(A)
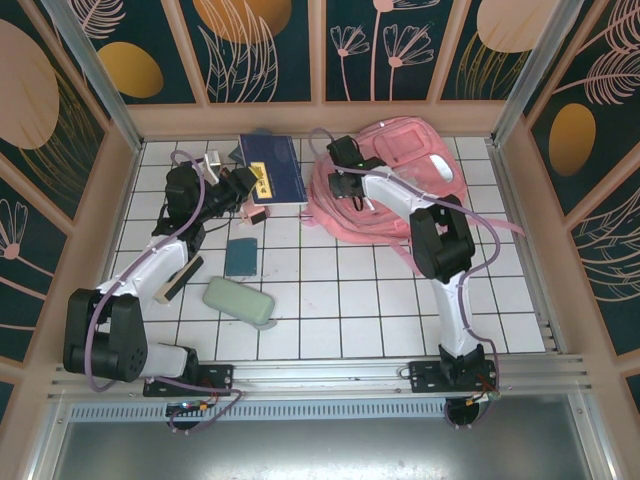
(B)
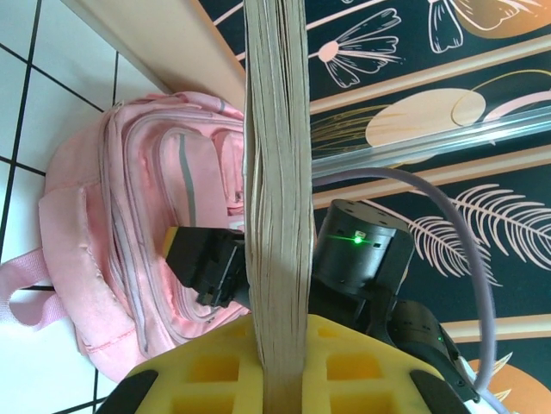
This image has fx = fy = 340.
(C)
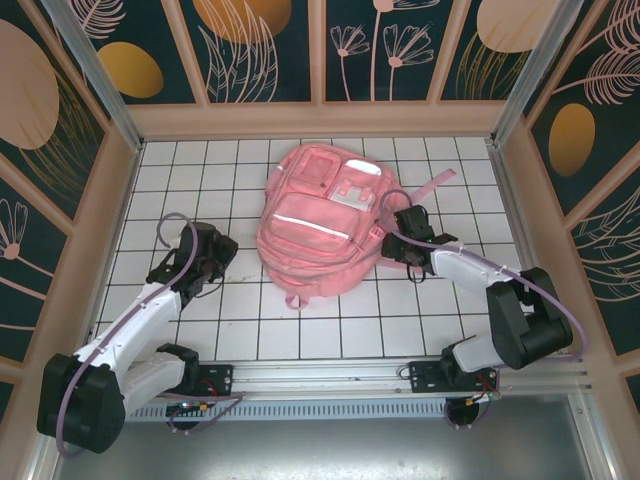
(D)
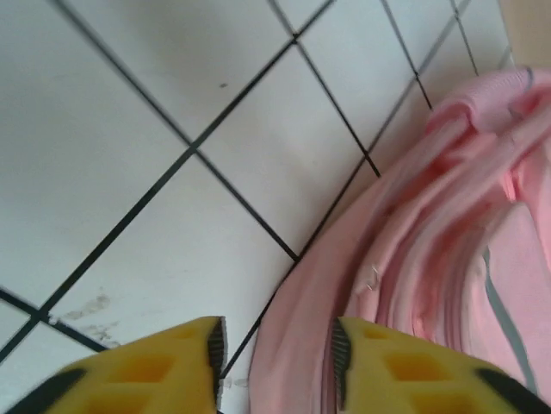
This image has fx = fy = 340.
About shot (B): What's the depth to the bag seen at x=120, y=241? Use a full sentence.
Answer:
The camera is separated from the bag seen at x=120, y=241 by 0.285 meters.
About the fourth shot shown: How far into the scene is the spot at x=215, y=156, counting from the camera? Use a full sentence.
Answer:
The range from the camera to the spot at x=215, y=156 is 0.183 meters.
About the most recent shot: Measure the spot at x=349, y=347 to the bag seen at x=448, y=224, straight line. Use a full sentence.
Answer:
The real-world distance between the spot at x=349, y=347 and the bag seen at x=448, y=224 is approximately 0.148 meters.
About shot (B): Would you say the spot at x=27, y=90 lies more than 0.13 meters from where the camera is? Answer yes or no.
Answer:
Yes.
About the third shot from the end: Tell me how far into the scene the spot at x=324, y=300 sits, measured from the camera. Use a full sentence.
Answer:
The camera depth at the spot at x=324, y=300 is 0.272 meters.
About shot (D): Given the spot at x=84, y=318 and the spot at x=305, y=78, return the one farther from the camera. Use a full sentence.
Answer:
Seen from the camera, of the spot at x=84, y=318 and the spot at x=305, y=78 the further one is the spot at x=305, y=78.
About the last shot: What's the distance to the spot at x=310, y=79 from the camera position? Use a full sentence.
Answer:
The estimated depth of the spot at x=310, y=79 from the camera is 0.222 meters.
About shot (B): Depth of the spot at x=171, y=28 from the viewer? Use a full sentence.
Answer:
The distance from the camera to the spot at x=171, y=28 comes out to 0.448 meters.
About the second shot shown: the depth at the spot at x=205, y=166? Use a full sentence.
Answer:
The spot at x=205, y=166 lies at roughly 0.443 meters from the camera.
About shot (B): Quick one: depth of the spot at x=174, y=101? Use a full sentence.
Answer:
The spot at x=174, y=101 has a depth from the camera of 0.426 meters.
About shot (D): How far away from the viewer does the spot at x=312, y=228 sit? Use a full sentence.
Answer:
The spot at x=312, y=228 sits 0.230 meters from the camera.
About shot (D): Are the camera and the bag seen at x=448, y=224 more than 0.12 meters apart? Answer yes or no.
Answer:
Yes.
